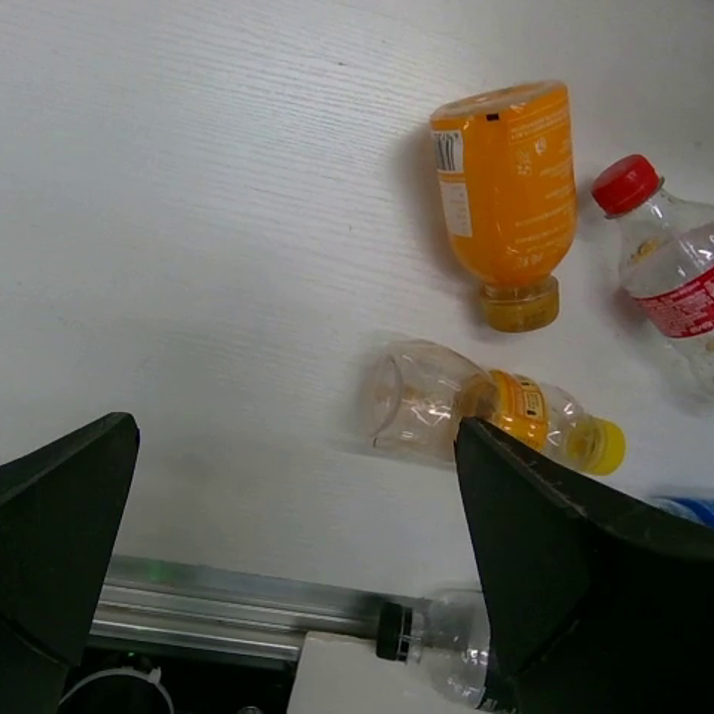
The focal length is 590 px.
[request] Were the yellow cap seen at (x=612, y=446) swapped with the orange bottle seen at (x=502, y=142), would the yellow cap seen at (x=612, y=446) move toward the right side of the frame?
[reply] No
[request] Suppose the orange bottle seen at (x=502, y=142) were carried across to the other side of the gripper. Would the gripper then be to the right of it, as the camera sees it?
[reply] Yes
